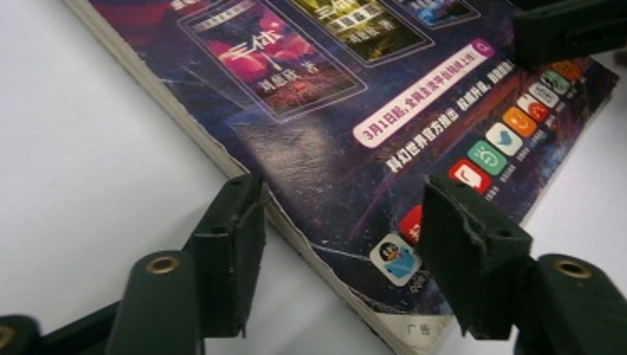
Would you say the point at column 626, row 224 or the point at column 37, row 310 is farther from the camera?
the point at column 626, row 224
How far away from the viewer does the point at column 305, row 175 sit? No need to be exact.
~10 cm
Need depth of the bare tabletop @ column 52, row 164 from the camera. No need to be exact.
~11 cm
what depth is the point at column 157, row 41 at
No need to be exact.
~12 cm
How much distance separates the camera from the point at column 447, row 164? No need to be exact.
~12 cm
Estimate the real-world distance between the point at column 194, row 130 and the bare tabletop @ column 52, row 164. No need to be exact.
~4 cm
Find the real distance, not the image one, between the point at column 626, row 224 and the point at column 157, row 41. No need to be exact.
~19 cm
